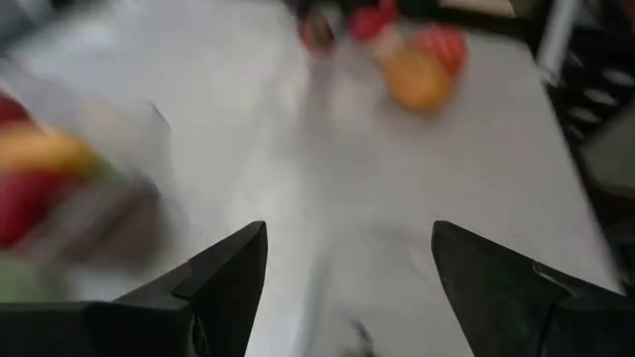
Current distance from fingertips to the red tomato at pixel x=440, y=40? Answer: 0.406 metres.
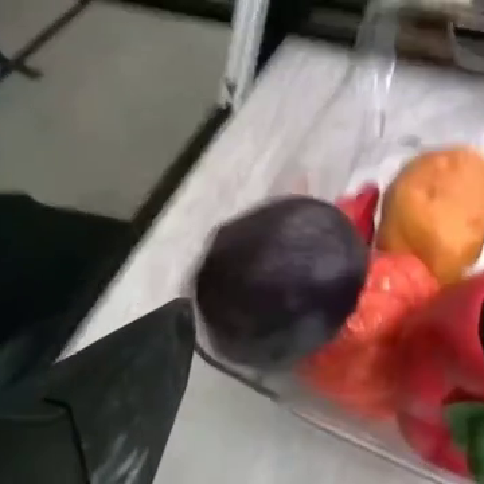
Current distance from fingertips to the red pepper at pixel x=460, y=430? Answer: 0.058 metres.
